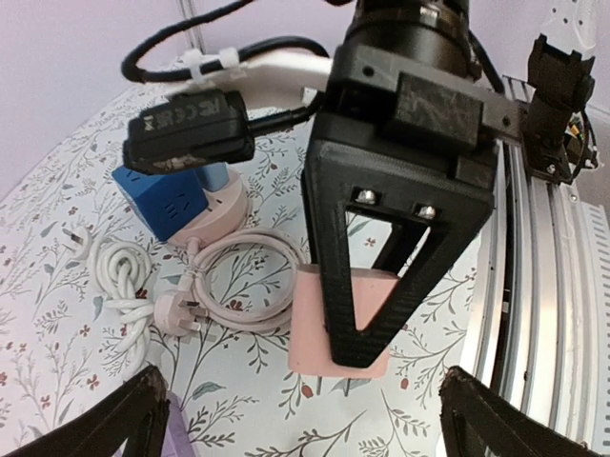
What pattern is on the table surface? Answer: It has a small, dark floral or sprig-like pattern on a white background.
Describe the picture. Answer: A black robot gripper holds a pink block above a white patterned surface, with a coiled white cable, a pink cord with a plug and a blue block nearby.
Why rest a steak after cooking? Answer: Resting lets the juices settle back into the meat so fewer run out when it's cut.
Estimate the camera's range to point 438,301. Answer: 246mm.
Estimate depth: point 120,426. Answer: 64mm.
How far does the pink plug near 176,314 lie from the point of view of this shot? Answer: 231mm.
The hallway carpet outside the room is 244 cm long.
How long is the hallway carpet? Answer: The hallway carpet is 244 cm long.
